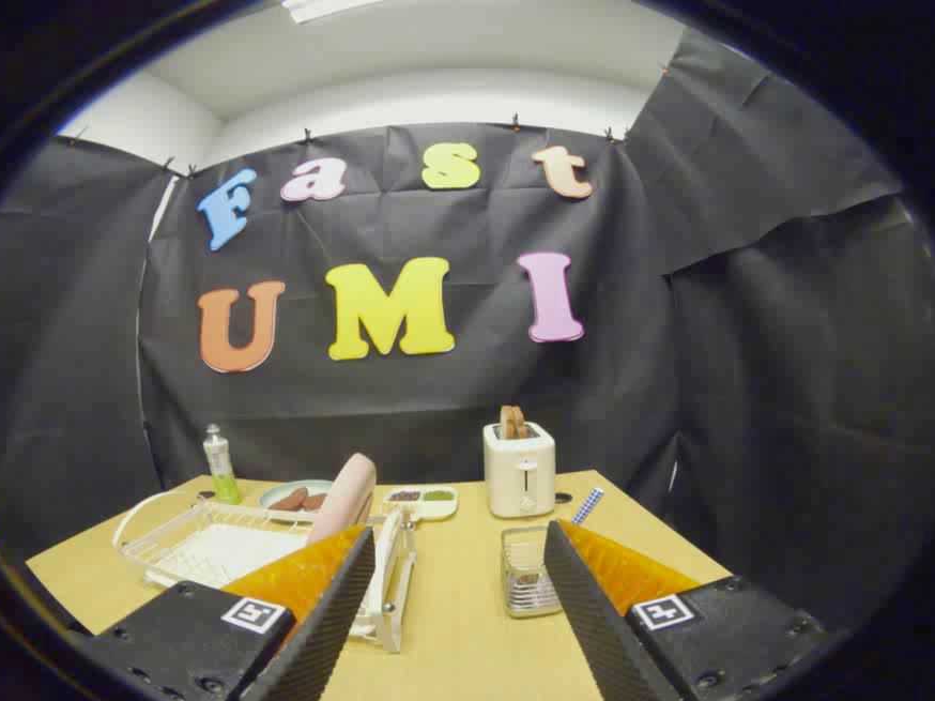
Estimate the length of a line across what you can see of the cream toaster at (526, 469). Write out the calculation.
Real size ≈ 12.8 cm
Edges: (485, 471), (554, 468)
Apparent size = √((554 - 485)² + (471 - 468)²) = 69 px
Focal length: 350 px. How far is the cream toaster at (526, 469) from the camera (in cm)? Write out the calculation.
Depth = focal length × real size / apparent size = 350 × 12.8 / 69 = 64.9 cm
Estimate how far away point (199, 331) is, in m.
0.827
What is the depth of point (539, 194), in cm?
92.4
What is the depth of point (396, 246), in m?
0.908
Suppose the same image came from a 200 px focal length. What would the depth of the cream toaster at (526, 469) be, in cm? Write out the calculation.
Depth = focal length × real size / apparent size = 200 × 12.8 / 69 = 37.1 cm
